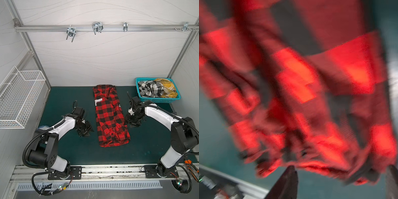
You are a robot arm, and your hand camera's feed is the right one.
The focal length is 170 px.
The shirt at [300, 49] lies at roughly 5.6 in from the camera.
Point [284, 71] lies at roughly 6.5 in from the camera.
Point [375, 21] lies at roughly 4.2 in from the camera.
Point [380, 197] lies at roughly 8.3 in from the camera.
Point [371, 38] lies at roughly 4.4 in from the camera.
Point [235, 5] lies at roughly 5.7 in from the camera.
